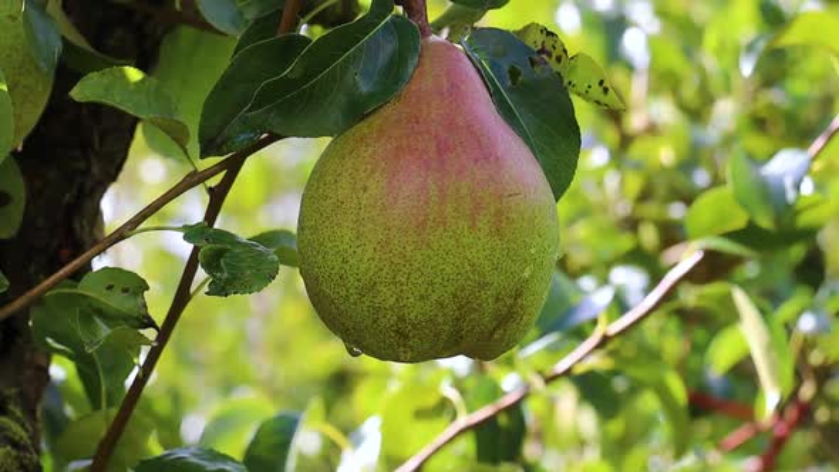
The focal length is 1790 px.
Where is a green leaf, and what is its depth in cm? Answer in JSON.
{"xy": [529, 101], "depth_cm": 57.8}
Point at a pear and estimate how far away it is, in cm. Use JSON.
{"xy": [428, 223], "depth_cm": 51.8}
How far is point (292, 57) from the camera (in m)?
0.550
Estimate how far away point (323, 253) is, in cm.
53.1
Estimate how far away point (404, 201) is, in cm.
52.0
